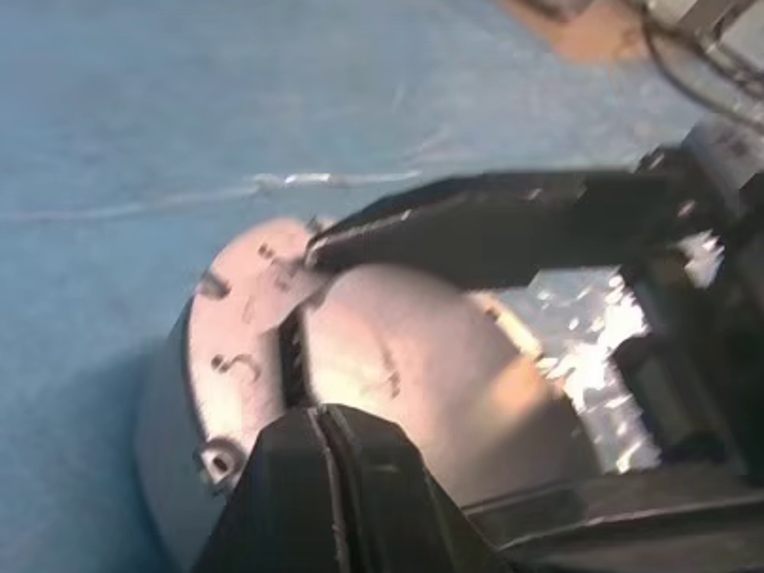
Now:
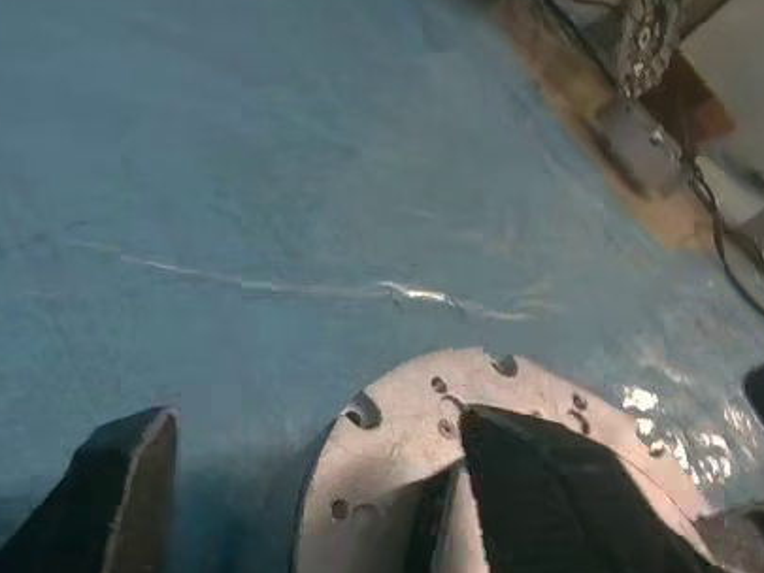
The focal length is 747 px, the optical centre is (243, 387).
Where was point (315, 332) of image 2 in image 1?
[183, 240]
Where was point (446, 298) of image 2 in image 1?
[327, 176]
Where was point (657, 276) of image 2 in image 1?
[579, 97]
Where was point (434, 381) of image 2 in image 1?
[261, 249]
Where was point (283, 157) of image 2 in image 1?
[131, 82]
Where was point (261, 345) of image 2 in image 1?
[124, 266]
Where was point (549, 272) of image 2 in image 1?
[449, 122]
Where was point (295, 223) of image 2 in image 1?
[150, 143]
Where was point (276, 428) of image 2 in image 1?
[148, 338]
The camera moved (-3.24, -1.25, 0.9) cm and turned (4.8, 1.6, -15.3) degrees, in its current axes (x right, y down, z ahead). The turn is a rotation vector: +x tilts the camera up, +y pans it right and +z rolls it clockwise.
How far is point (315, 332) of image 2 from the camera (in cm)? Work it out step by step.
Match in image 1: (183, 240)
Lens distortion: small
With the camera's turn undone = (183, 240) rotated by (-4.8, -1.6, 15.3) degrees = (195, 290)
Shift in x = 195 - 315 = -120 px
Pixels from centre = 195 - 243 = -48 px
Depth = (focal length * move right - pixels from centre * move ahead) / shift = (747 * (-3.24) - (-48) * 0.9) / (-120) = (-2420.28 - (-43.2)) / (-120) = -2377.08 / (-120) = 19.8 cm
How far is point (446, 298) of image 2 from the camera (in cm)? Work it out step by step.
Match in image 1: (327, 176)
Lens distortion: small
With the camera's turn undone = (327, 176) rotated by (-4.8, -1.6, 15.3) degrees = (348, 268)
Shift in x = 348 - 446 = -98 px
Pixels from centre = 348 - 243 = 105 px
Depth = (focal length * move right - pixels from centre * move ahead) / shift = (747 * (-3.24) - 105 * 0.9) / (-98) = (-2420.28 - 94.5) / (-98) = -2514.78 / (-98) = 25.7 cm
